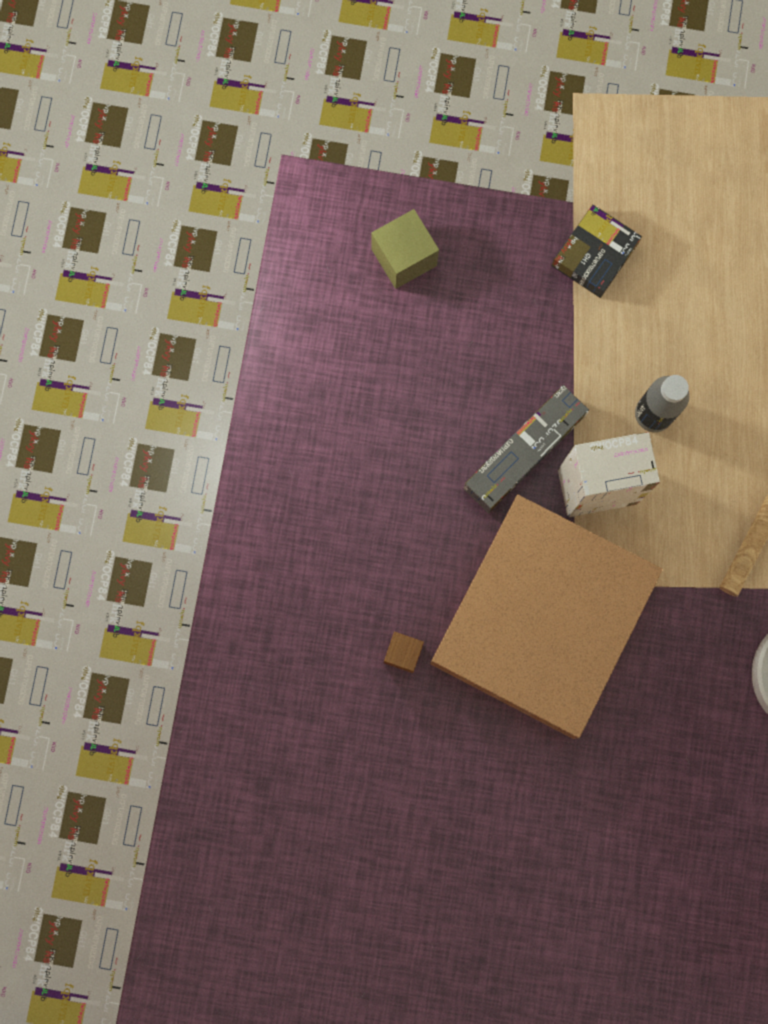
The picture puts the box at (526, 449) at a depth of 6.1 feet.
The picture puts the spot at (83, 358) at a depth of 8.7 feet.
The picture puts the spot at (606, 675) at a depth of 5.9 feet.
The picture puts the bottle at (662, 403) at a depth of 5.9 feet.
